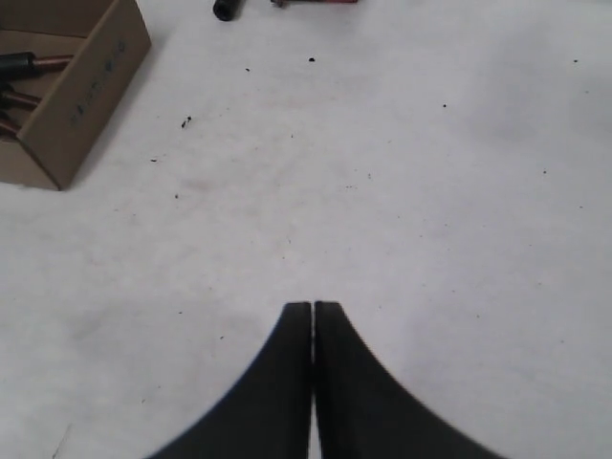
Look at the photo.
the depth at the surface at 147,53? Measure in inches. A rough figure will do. 15 inches, roughly.
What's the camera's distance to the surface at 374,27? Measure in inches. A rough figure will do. It's roughly 15 inches from the lens.
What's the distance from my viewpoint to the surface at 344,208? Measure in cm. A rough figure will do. It's roughly 29 centimetres from the lens.
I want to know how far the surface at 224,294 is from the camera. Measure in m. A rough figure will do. Its depth is about 0.27 metres.
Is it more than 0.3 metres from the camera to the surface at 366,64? yes
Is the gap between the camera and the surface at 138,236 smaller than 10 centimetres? no
